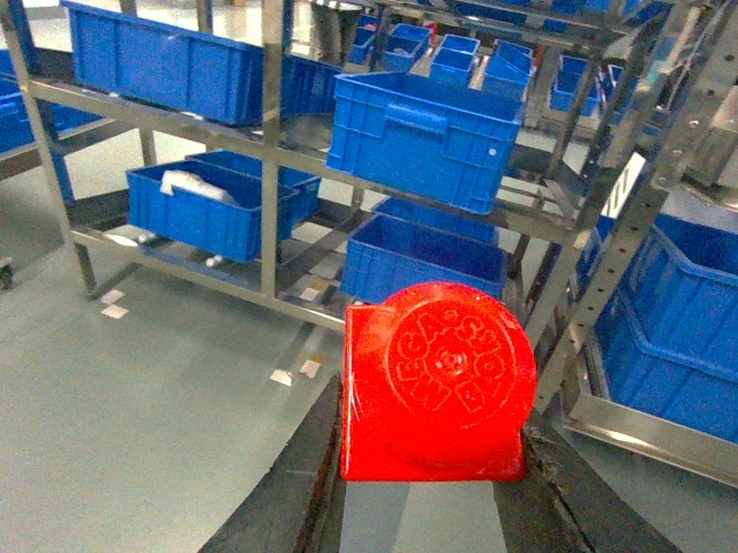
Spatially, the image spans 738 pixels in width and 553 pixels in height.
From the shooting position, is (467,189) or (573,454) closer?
(573,454)

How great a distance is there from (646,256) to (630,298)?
3.98 inches

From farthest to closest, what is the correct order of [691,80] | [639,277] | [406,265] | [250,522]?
[406,265]
[639,277]
[691,80]
[250,522]

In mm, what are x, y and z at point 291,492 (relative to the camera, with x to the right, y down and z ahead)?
(-12, 31, 69)

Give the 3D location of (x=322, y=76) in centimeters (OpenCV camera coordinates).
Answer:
(-16.7, -68.1, 148.5)

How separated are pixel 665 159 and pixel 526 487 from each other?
0.899 metres

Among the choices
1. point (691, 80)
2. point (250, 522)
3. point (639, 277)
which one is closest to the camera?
point (250, 522)

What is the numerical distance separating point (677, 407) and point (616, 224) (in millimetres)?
394

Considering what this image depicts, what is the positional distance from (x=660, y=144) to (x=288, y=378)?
107.5cm

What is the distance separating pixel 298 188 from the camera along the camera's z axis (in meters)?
1.615

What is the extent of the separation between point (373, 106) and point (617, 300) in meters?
0.729

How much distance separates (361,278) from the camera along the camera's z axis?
1.255 m

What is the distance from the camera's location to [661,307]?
0.875 metres

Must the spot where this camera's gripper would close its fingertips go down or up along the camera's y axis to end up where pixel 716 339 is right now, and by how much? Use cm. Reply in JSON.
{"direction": "down", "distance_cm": 7.3}

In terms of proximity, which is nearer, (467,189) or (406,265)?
(467,189)

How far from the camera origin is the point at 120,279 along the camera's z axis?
1628mm

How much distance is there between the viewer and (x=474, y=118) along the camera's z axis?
0.749m

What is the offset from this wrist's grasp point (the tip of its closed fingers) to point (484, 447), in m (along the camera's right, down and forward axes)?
(0.008, 0.002, -0.030)

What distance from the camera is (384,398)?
7.1 cm

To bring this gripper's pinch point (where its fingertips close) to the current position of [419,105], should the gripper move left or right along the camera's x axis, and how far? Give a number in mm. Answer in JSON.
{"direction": "right", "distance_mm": 66}

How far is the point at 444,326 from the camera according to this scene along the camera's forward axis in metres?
0.076

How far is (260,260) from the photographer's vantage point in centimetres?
141.3

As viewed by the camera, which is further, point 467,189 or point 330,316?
point 330,316

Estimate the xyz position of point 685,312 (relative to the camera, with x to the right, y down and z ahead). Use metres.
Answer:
(0.571, 0.047, 0.840)

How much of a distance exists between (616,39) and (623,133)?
46.9cm

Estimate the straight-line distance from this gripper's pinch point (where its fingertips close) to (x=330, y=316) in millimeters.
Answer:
1122

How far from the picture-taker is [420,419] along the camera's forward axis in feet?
0.224
